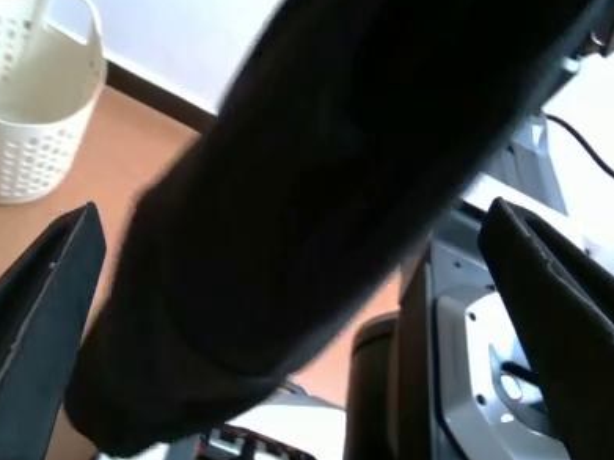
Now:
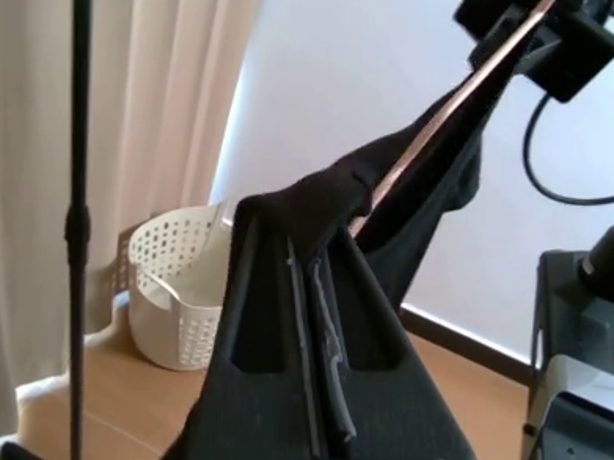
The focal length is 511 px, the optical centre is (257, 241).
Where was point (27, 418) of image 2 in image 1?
out of view
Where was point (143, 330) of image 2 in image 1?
out of view
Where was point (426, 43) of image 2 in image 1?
out of view
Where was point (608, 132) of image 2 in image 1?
out of view
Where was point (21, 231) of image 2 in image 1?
out of view
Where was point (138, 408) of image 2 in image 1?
out of view
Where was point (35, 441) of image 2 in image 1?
out of view
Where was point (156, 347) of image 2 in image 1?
out of view
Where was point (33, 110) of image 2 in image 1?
out of view
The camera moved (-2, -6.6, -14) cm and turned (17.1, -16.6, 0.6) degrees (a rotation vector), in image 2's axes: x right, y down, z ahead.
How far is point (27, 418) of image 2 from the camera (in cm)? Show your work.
Same point in image 1: out of view, so can't triangulate
Depth ≈ 121.8 cm
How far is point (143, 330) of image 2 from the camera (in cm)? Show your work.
Same point in image 1: out of view, so can't triangulate
Depth ≈ 134.2 cm
